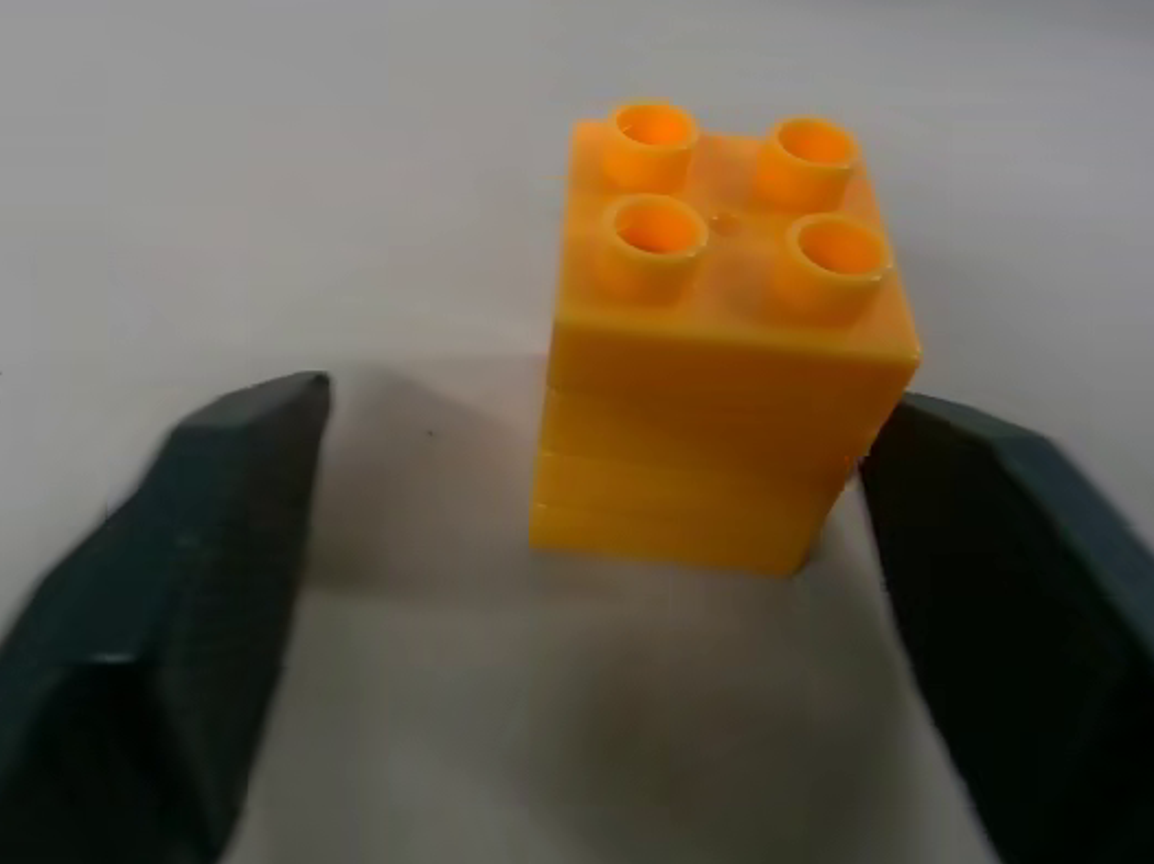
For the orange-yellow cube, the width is 3.1 cm.
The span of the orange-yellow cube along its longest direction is 4.7 cm.
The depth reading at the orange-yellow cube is 7.4 cm.
